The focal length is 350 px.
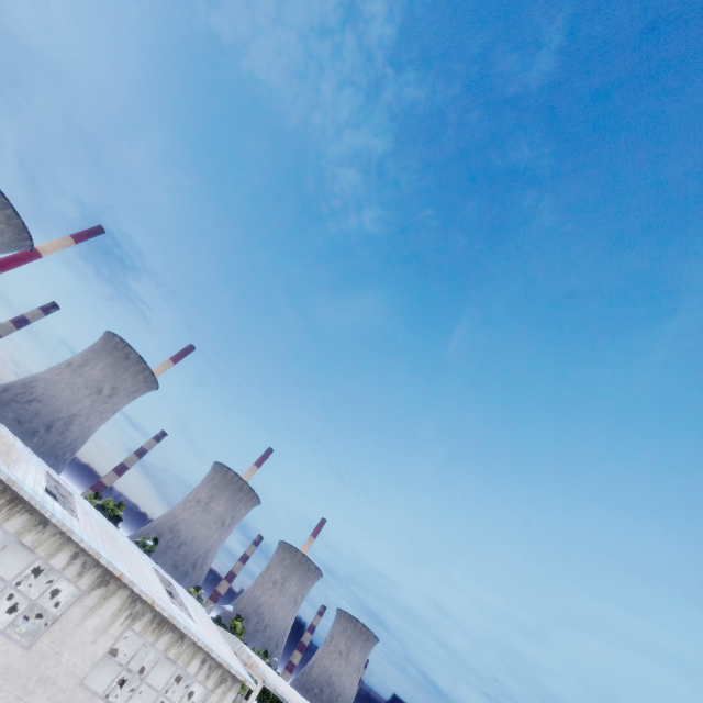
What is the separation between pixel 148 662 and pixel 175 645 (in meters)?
8.96

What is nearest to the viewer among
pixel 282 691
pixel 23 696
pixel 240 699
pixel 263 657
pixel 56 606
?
pixel 23 696

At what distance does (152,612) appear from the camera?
1512 centimetres

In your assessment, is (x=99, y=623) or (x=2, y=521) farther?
(x=99, y=623)

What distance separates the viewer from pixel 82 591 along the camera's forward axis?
44.8ft

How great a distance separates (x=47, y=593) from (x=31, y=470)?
16409mm

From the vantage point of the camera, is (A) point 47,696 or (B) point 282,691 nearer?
(A) point 47,696

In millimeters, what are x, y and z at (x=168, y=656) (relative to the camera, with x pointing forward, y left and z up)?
(15352, 7988, -13313)

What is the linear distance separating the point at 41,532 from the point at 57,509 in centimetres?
110

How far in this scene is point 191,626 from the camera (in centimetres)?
1653

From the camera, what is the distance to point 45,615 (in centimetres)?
2434

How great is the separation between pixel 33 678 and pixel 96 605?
2389 millimetres

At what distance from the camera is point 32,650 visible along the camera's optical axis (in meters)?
12.4

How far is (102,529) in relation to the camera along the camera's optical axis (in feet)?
57.8

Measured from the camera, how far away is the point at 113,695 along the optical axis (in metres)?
20.2

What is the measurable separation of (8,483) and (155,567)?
12351 millimetres

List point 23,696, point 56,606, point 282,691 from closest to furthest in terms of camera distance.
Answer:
point 23,696 < point 56,606 < point 282,691

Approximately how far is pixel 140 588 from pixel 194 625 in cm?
468

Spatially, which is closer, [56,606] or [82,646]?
[82,646]

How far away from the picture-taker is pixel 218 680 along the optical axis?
16.6m

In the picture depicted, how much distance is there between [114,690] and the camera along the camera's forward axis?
66.6 ft

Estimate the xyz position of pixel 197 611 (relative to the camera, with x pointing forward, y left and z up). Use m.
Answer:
(20.84, 9.15, -15.40)

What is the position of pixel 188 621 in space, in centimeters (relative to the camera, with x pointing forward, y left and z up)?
(1689, 784, -1296)
